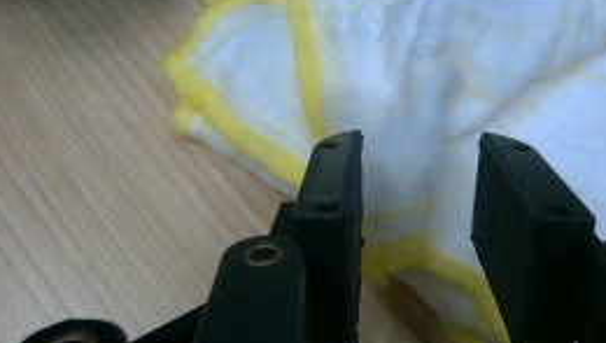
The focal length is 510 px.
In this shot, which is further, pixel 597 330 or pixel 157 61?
pixel 157 61

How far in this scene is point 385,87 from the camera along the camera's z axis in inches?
5.39

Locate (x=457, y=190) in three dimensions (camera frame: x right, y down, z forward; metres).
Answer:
(0.038, 0.004, 0.119)

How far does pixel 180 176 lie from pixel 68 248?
0.034m

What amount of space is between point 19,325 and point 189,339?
8.7 cm

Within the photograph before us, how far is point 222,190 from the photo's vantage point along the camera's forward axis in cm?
15.1

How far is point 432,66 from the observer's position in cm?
13.1

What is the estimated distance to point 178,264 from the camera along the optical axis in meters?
0.141

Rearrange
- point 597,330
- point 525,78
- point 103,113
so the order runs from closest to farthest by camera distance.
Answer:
point 597,330 < point 525,78 < point 103,113

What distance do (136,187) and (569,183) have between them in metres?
0.122

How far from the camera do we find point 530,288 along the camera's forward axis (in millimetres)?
72

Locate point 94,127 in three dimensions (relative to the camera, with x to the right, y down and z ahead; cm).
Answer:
(-6.3, -1.4, 16.3)

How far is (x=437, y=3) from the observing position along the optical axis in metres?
0.138

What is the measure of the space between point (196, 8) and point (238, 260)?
0.458 feet

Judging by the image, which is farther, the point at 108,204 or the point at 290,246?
the point at 108,204

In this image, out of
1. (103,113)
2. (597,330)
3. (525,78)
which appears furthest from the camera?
(103,113)

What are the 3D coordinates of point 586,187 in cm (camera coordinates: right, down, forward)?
(7.7, 0.5, 12.9)

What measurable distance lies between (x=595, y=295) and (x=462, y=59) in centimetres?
8.7

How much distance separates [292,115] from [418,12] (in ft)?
0.150

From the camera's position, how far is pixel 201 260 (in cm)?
14.1

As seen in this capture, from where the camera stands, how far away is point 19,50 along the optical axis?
0.589 feet

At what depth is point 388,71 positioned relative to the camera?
0.138 metres

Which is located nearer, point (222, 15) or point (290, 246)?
point (290, 246)
